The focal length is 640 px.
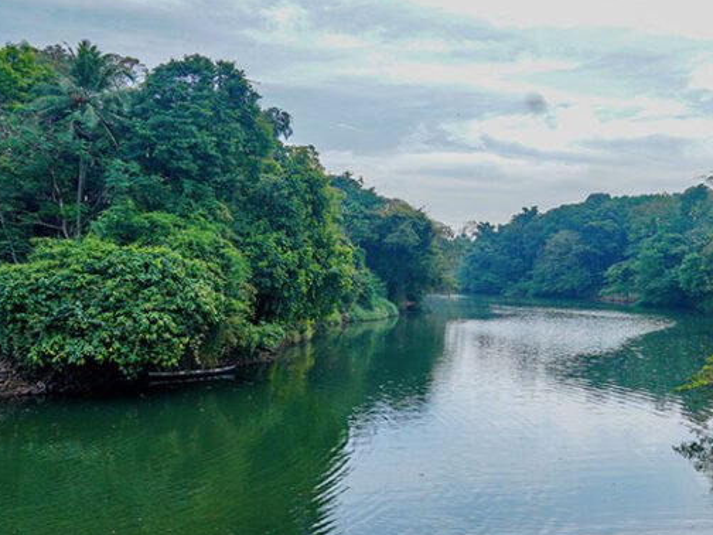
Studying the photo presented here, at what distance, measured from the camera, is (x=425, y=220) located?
1751 inches

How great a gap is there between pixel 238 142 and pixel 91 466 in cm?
1346

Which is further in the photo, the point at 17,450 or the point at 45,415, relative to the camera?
the point at 45,415

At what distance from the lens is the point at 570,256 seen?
220ft

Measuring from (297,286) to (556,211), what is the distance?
204 feet

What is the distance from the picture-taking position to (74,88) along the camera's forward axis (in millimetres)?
18762

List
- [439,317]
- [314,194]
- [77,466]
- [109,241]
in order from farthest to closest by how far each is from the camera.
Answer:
[439,317], [314,194], [109,241], [77,466]

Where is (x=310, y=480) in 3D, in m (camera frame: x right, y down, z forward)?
(-0.73, 3.38, 10.39)

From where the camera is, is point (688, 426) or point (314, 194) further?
point (314, 194)

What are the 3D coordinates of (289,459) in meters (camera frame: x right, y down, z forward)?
(-1.19, 3.37, 11.49)

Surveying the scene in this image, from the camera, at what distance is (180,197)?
19777 mm

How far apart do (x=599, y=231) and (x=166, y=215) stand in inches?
2320

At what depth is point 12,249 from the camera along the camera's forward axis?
18045 mm

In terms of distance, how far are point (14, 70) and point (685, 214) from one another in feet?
189

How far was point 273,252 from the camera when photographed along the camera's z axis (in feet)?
69.4

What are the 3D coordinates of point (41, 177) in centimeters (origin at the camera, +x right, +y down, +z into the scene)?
(-971, -279, 1953)

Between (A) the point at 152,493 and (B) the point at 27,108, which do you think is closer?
(A) the point at 152,493

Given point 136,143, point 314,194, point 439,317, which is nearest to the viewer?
point 136,143

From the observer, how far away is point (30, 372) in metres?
15.4

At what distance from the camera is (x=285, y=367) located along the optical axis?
2097 cm

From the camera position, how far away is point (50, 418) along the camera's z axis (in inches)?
537

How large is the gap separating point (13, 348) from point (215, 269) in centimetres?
515

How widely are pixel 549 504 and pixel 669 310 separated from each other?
4394cm
